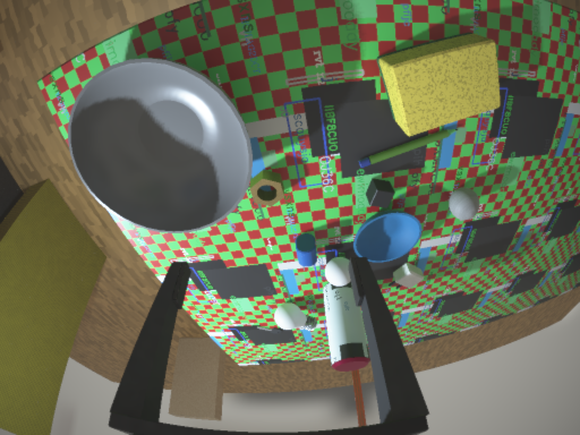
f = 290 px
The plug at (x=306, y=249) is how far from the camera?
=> about 334 mm
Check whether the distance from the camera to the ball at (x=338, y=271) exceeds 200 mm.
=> yep
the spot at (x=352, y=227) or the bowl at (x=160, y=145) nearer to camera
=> the bowl at (x=160, y=145)
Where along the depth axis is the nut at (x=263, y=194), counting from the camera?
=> about 303 mm
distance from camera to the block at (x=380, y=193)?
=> about 287 mm
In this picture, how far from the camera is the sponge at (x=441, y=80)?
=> about 189 mm
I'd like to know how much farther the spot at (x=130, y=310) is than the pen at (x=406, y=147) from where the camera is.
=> about 1847 mm
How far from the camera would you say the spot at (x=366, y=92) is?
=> about 235 mm
